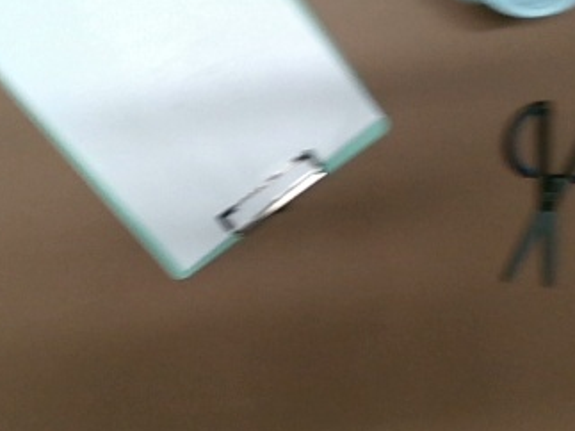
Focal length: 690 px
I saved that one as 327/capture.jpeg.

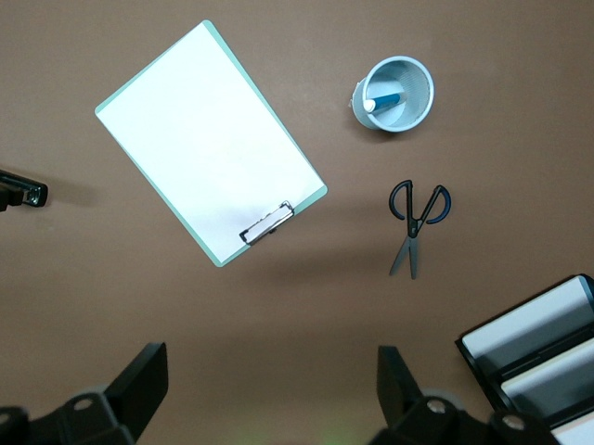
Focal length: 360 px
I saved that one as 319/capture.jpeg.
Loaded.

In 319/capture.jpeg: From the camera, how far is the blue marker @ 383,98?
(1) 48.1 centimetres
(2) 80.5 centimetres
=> 1
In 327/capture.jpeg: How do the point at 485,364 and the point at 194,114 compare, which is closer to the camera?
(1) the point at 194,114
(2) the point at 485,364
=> 1
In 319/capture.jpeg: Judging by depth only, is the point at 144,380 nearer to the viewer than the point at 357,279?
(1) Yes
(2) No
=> 1
